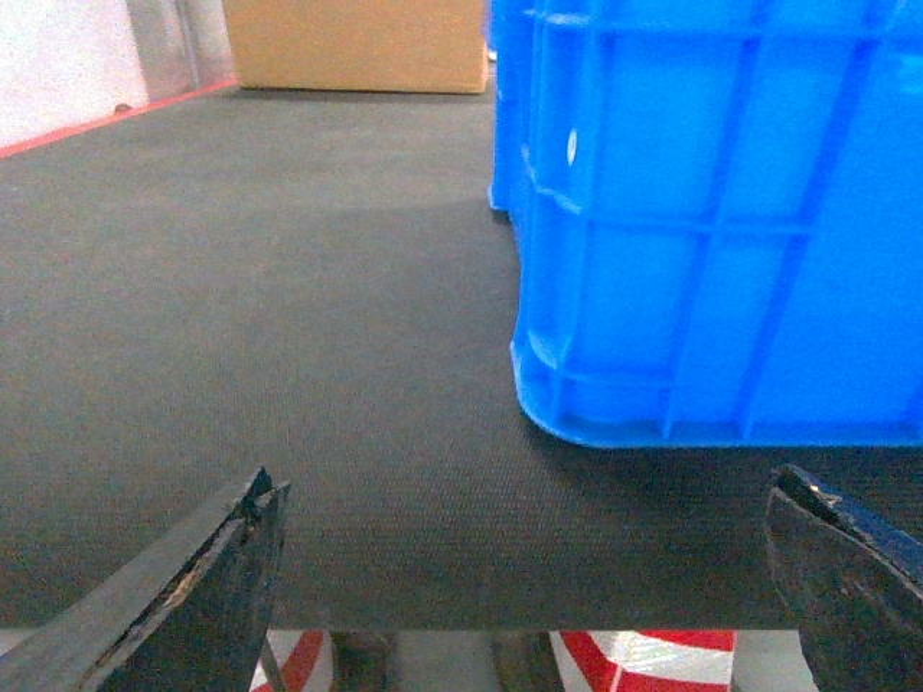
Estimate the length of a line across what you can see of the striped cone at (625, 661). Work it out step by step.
Real size ≈ 24.2 cm
Edges: (557, 661), (731, 661)
Apparent size = 731 - 557 = 174 px
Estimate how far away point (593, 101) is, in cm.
15.6
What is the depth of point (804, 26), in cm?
14.2
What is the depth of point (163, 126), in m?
0.780
